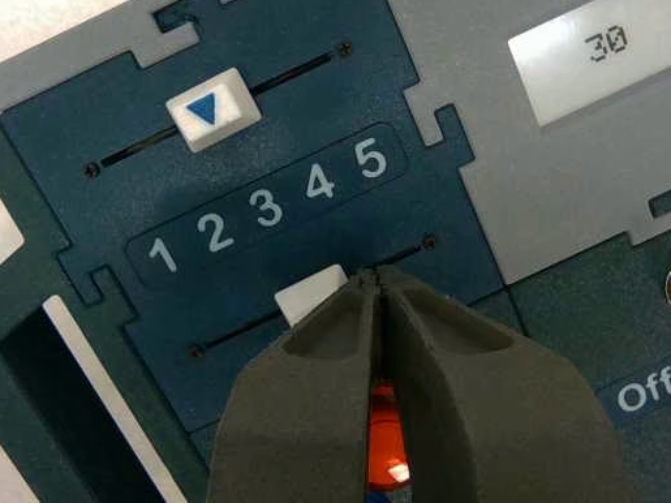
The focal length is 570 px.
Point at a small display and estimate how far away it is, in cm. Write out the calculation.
Location: (592, 52)
Edges: (590, 2), (629, 86)
Size in pixels = √((629 - 590)² + (86 - 2)²) = 93 px
Actual size ≈ 2.5 cm
Depth = focal length × actual size / size in pixels = 570 × 2.5 / 93 = 15.3 cm
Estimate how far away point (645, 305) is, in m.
0.162
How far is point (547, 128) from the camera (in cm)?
15.0
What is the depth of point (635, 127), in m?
0.152
